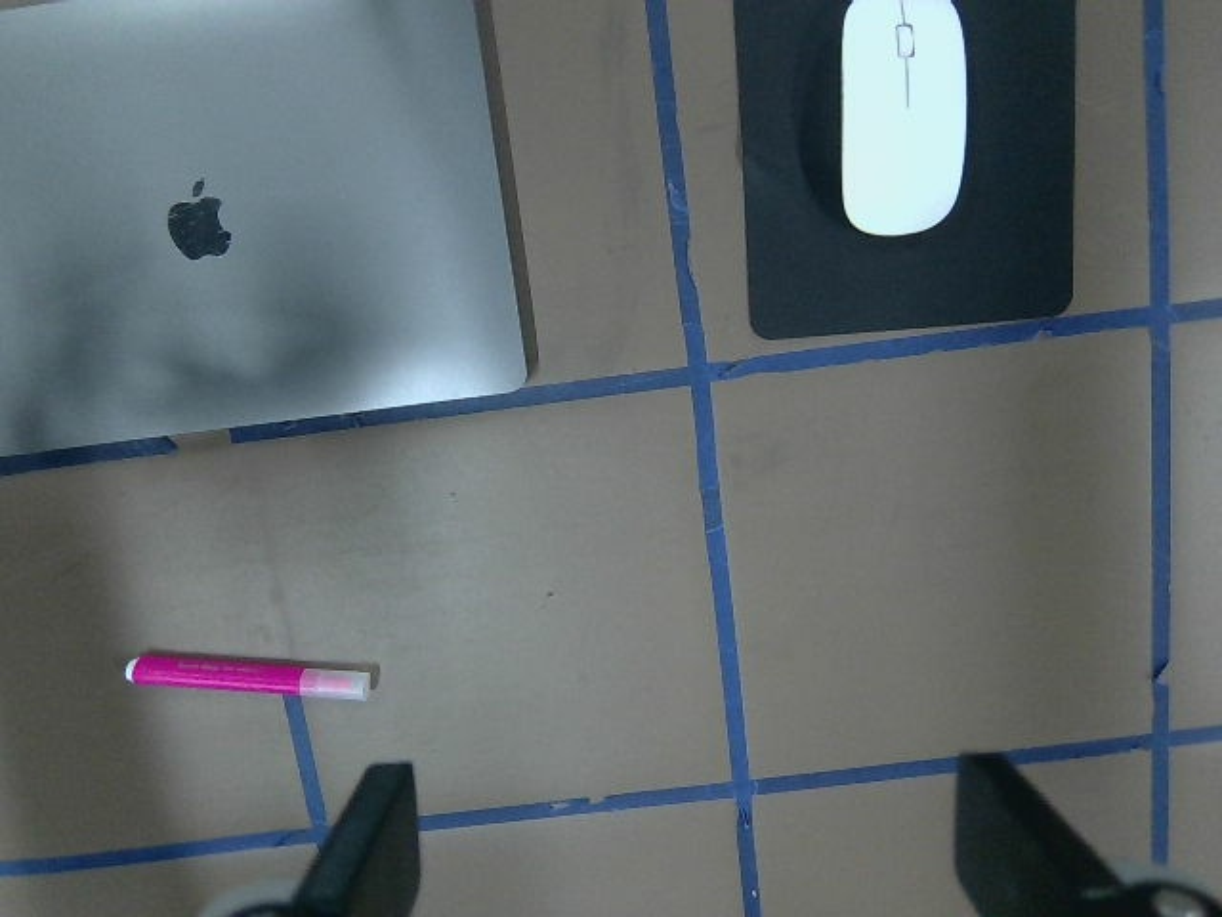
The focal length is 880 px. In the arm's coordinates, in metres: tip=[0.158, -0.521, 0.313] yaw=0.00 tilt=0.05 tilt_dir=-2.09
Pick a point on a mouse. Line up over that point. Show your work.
Mouse: pixel (902, 46)
Where the gripper would land: (654, 485)
Offset right in the picture ≈ 0.119 m
Offset up in the picture ≈ 0.212 m
Picture right, in the arm's axes = (cos(yaw), sin(yaw)) = (cos(0.00), sin(0.00)) = (1.000, 0.000)
Picture up, in the arm's axes = (-sin(yaw), cos(yaw)) = (0.000, 1.000)
Move = offset right × picture right + offset up × picture up = 0.119 × (1.000, 0.000) + 0.212 × (0.000, 1.000) = (0.119, 0.212) m
New position = tip + move = (0.158, -0.521) + (0.119, 0.212) = (0.277, -0.309) m
Length of the move = √(0.119² + 0.212²) = 0.243 m
Lined up before moving (within 0.02 m)? 0.243 ≥ 0.02, so no
